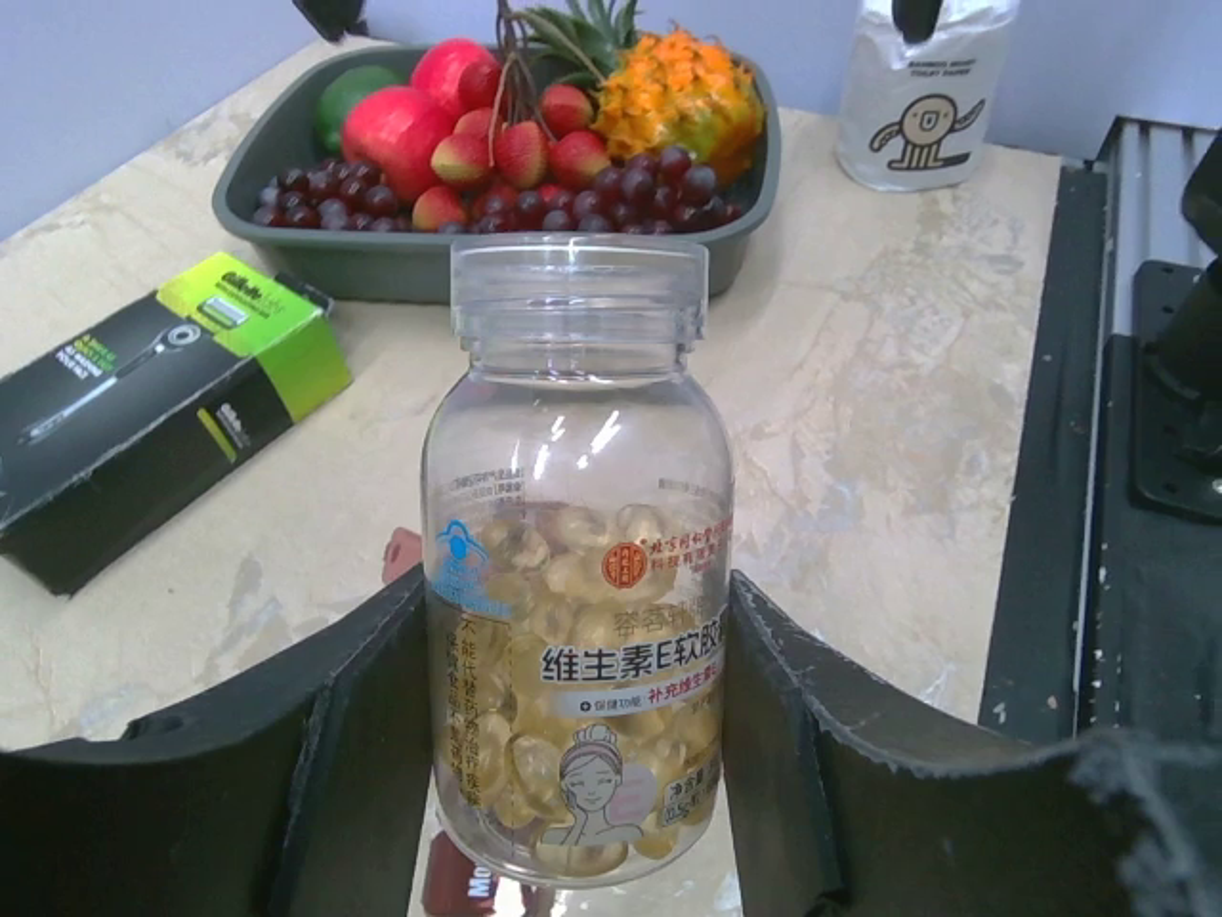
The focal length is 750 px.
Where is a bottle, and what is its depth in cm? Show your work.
Position in the image: (927, 58)
Edge pixels: (846, 75), (992, 104)
Size in the image = √((992 - 846)² + (104 - 75)²) = 149 px
True size ≈ 10.0 cm
Depth = focal length × true size / size in the image = 750 × 10.0 / 149 = 50.3 cm
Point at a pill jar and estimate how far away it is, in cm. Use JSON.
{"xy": [579, 486], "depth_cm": 10.1}
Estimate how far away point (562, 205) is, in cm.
44.9
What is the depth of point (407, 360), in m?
0.449
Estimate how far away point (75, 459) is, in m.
0.340
